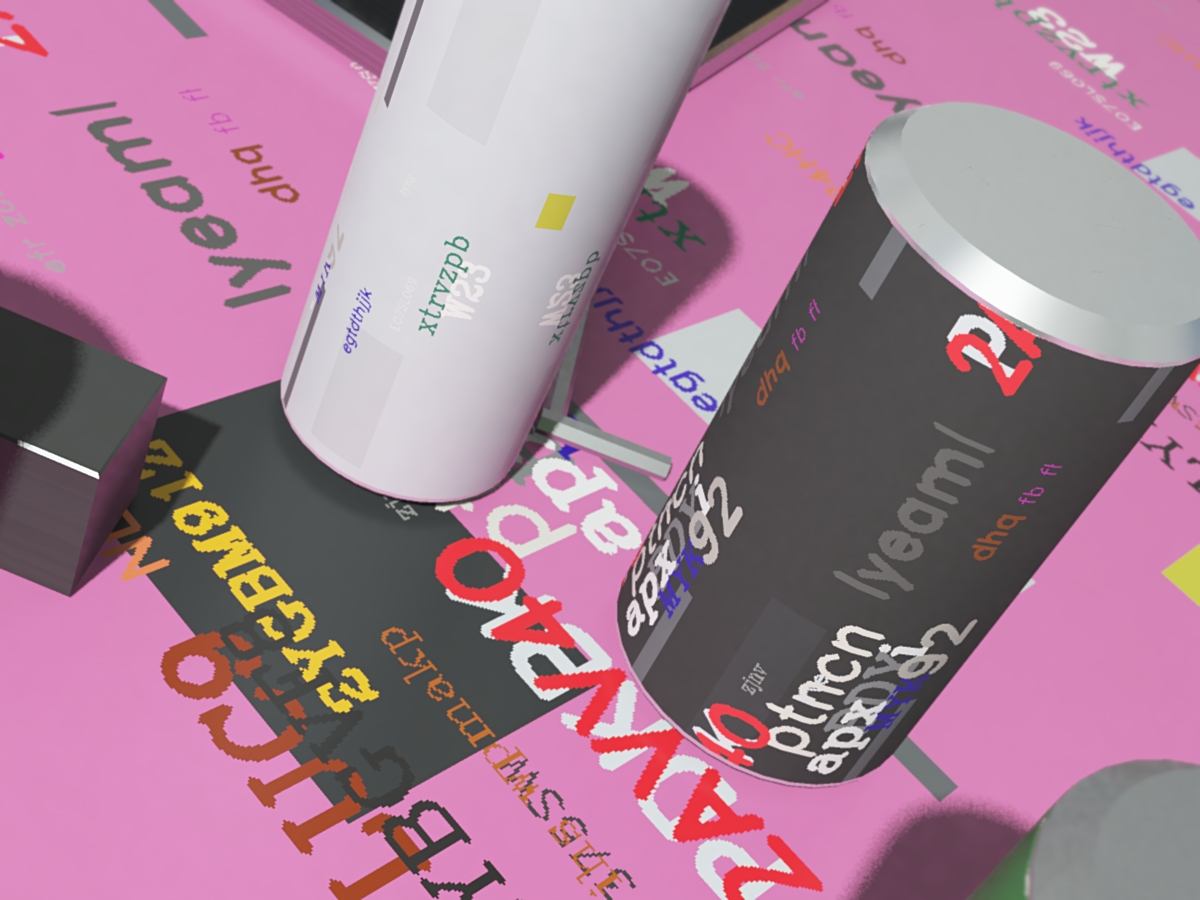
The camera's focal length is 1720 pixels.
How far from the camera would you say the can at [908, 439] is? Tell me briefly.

27.8 cm.

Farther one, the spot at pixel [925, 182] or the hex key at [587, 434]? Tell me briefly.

Farther: the hex key at [587, 434]

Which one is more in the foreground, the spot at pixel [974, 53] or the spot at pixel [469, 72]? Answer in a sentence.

The spot at pixel [469, 72] is in front.

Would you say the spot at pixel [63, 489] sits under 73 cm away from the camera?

yes

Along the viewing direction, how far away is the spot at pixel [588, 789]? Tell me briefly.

Somewhere near 32.0 cm.

